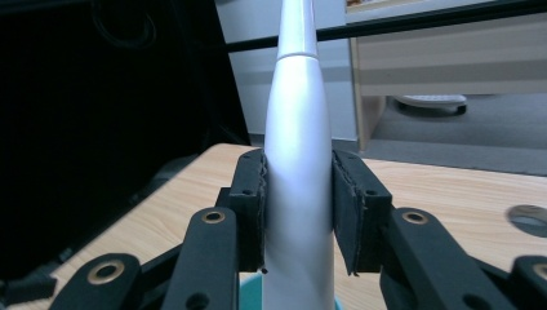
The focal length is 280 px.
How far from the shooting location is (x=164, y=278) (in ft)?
0.22

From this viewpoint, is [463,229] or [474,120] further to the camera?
[474,120]

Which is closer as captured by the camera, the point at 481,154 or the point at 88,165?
the point at 88,165

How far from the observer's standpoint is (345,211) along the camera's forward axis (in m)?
0.08

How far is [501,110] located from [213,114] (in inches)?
62.16

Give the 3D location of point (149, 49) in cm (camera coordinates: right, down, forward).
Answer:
(-55.8, -47.2, 125.5)

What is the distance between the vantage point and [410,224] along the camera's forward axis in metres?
0.07

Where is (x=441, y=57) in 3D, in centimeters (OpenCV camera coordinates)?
(68.7, -39.5, 113.3)

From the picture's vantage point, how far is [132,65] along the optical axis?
119.7cm

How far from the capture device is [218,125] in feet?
4.61

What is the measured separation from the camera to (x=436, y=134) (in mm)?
1491

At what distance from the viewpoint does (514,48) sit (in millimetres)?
1020

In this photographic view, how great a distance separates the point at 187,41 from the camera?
1.19 meters

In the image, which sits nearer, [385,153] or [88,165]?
[88,165]

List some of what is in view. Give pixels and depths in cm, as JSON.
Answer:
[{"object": "electric toothbrush", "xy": [297, 187], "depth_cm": 9.0}]

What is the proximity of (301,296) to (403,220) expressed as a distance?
4.2 centimetres

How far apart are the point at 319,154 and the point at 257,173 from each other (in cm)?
2.3

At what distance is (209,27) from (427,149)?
121.2cm
